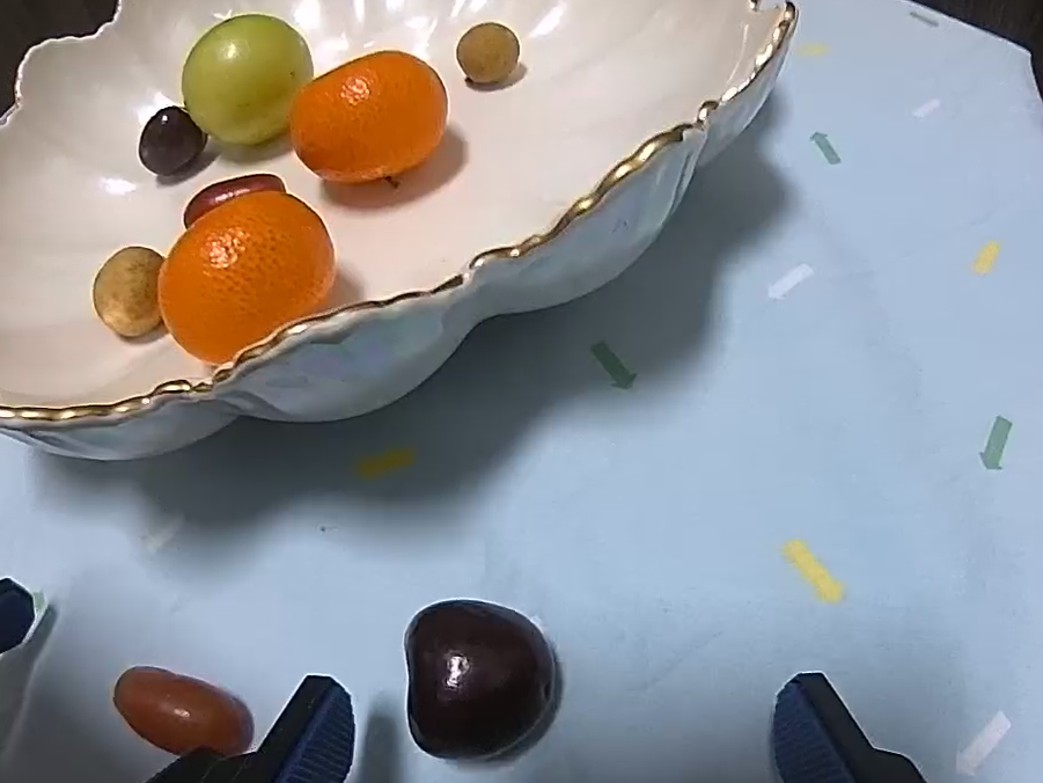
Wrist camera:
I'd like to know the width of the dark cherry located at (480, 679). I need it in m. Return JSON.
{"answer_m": 0.028}
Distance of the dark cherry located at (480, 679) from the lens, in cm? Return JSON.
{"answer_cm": 11.9}
